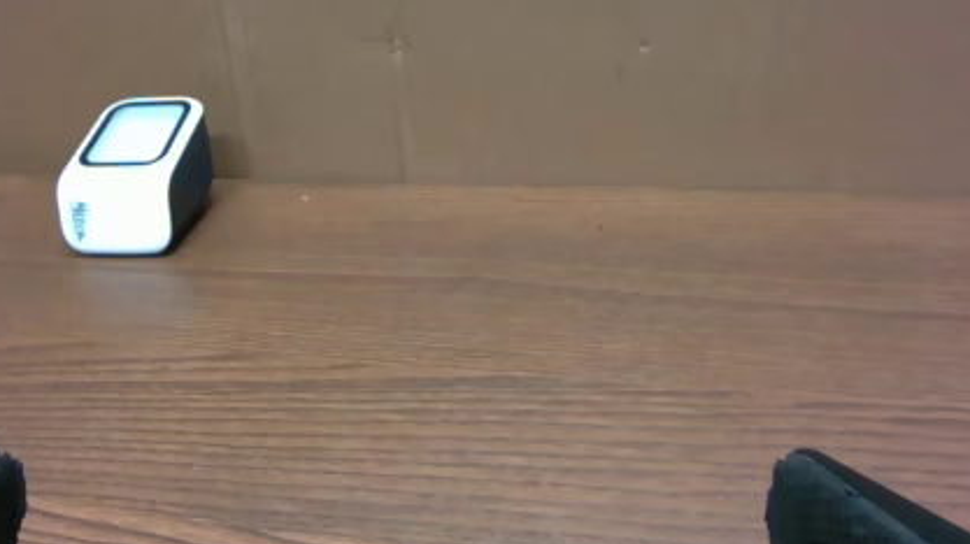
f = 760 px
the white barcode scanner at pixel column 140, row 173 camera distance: 0.551 m.
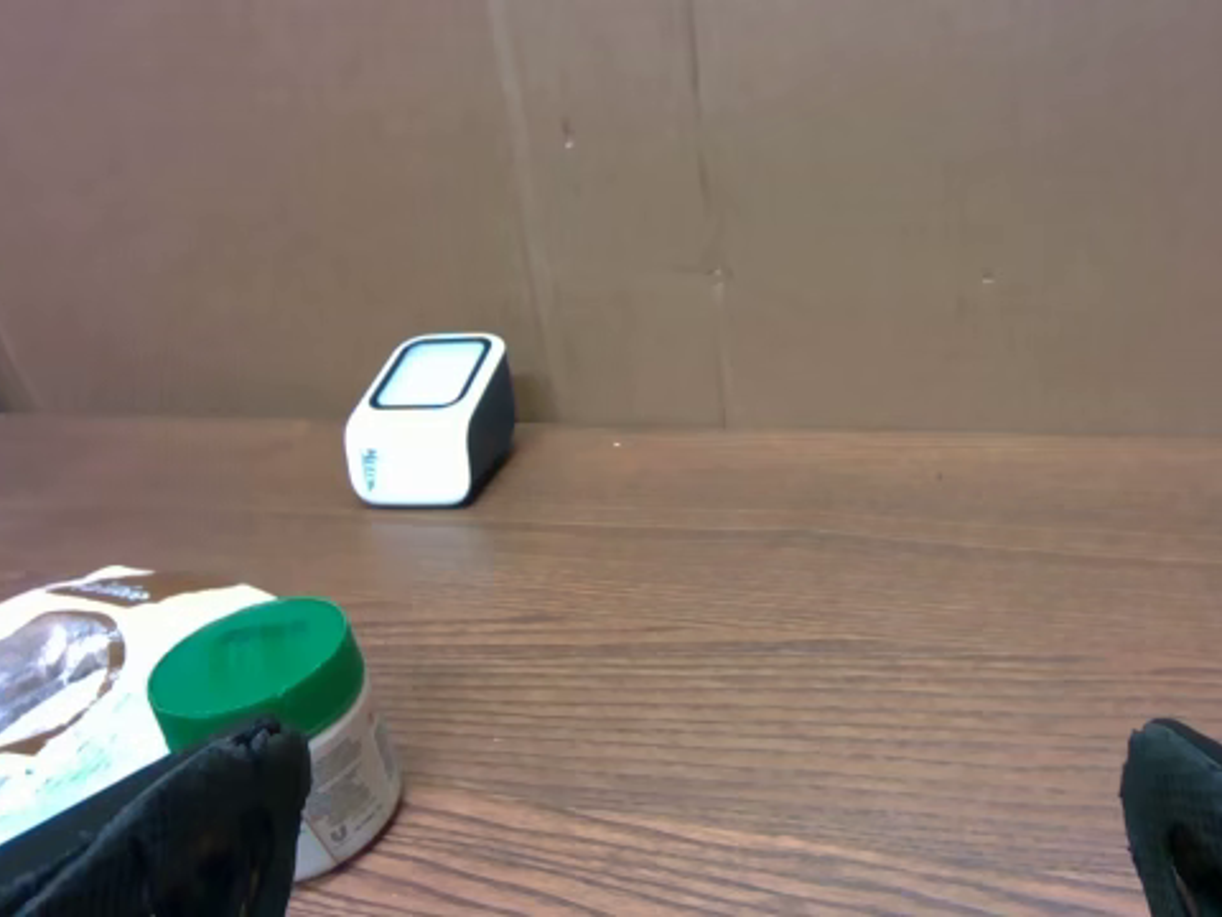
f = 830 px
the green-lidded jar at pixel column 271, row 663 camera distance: 0.285 m.
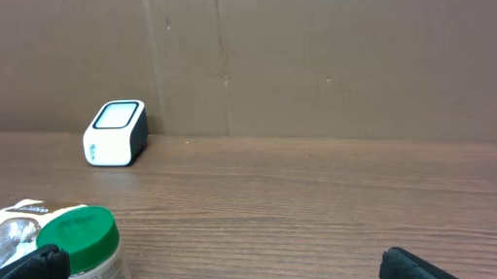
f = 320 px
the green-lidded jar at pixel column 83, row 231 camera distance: 0.275 m.
